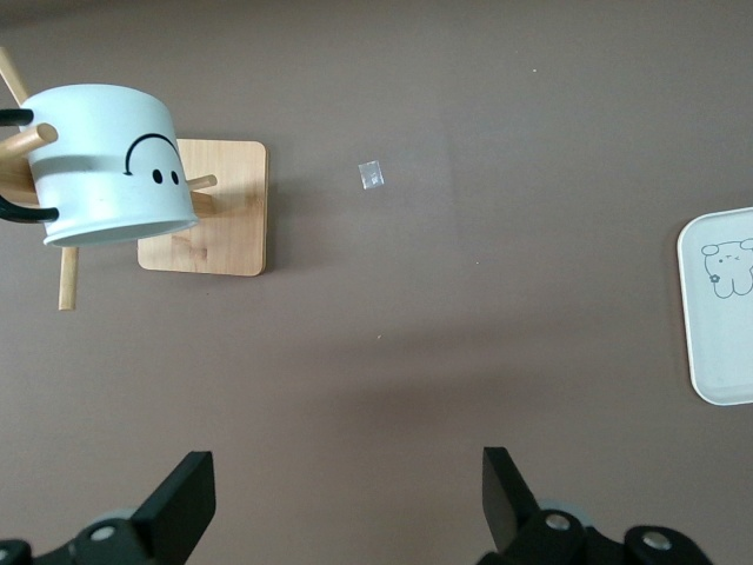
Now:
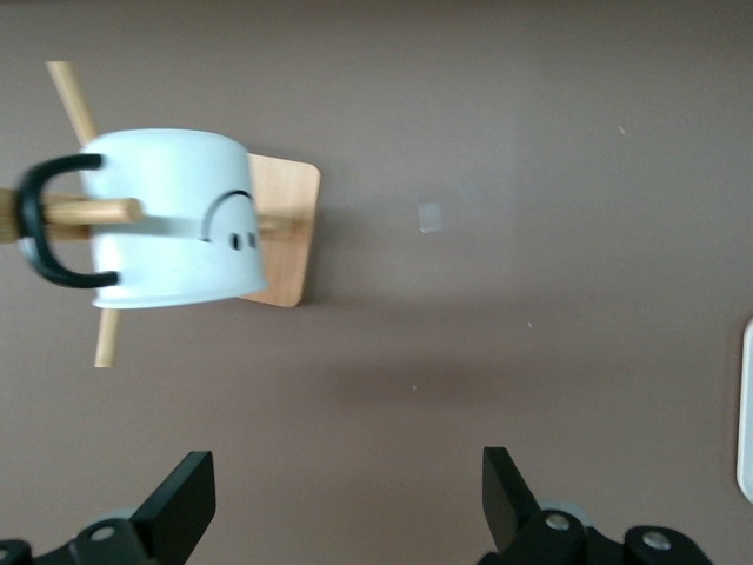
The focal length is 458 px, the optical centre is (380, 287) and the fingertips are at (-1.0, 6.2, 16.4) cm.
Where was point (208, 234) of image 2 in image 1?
[130, 168]
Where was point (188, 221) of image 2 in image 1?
[111, 158]
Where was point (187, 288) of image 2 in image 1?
[117, 215]
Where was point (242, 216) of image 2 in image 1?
[164, 157]
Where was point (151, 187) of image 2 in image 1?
[75, 131]
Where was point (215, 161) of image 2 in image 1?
[133, 109]
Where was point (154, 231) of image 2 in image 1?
[82, 168]
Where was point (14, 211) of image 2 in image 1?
out of view
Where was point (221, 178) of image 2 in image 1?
[140, 123]
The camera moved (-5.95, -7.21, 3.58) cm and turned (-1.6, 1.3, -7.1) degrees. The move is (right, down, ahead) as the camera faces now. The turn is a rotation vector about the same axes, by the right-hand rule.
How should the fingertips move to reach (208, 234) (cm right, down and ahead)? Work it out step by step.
Same point in image 1: (130, 168)
Lens distortion: small
Without the rotation = (130, 168) rotated by (1.6, -1.3, 7.1) degrees = (132, 121)
Disparity in y = 121 - 234 = -113 px
Pixels from centre = 121 - 287 = -166 px
Depth = (focal length * move down - pixels from centre * move ahead) / disparity = (458 * (-7.21) - (-166) * 3.58) / (-113) = (-3302.18 - (-594.28)) / (-113) = -2707.9 / (-113) = 24.0 cm
Right of the camera = (x - centre x) * depth / focal length = (208 - 380) * 24.0 / 458 = -9.0 cm
Down from the camera = (y - centre y) * depth / focal length = (234 - 287) * 24.0 / 458 = -2.8 cm
Offset = (right, down, depth) - fingertips = (-9.0, -2.8, 24.0) - (-1.0, 6.2, 16.4) = (-8.0, -9.0, 7.6) cm
Between the fingers? no
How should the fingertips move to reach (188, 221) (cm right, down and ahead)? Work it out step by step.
Same point in image 1: (111, 158)
Lens distortion: small
Without the rotation = (111, 158) rotated by (1.6, -1.3, 7.1) degrees = (114, 108)
Disparity in y = 108 - 221 = -113 px
Pixels from centre = 108 - 287 = -179 px
Depth = (focal length * move down - pixels from centre * move ahead) / disparity = (458 * (-7.21) - (-179) * 3.58) / (-113) = (-3302.18 - (-640.82)) / (-113) = -2661.36 / (-113) = 23.6 cm
Right of the camera = (x - centre x) * depth / focal length = (188 - 380) * 23.6 / 458 = -9.9 cm
Down from the camera = (y - centre y) * depth / focal length = (221 - 287) * 23.6 / 458 = -3.4 cm
Offset = (right, down, depth) - fingertips = (-9.9, -3.4, 23.6) - (-1.0, 6.2, 16.4) = (-8.9, -9.6, 7.2) cm
Between the fingers? no
